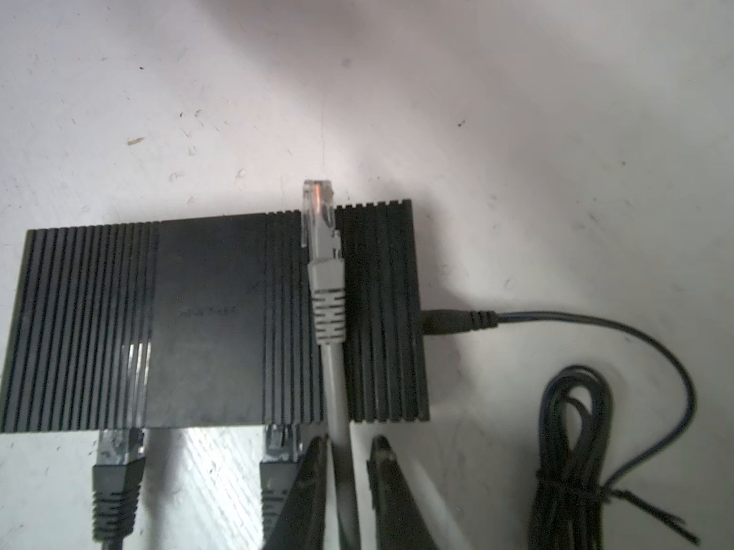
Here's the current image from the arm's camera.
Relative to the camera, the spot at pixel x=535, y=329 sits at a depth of 12.4 centimetres.
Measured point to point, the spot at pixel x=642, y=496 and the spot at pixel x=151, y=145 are 23.5 centimetres apart.
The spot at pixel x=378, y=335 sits 9.8 centimetres from the camera.
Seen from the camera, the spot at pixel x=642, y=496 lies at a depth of 11.4 centimetres.
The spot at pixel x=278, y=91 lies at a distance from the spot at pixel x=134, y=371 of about 12.5 centimetres.
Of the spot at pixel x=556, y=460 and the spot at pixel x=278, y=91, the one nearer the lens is the spot at pixel x=556, y=460.
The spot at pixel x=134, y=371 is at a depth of 9.9 centimetres.
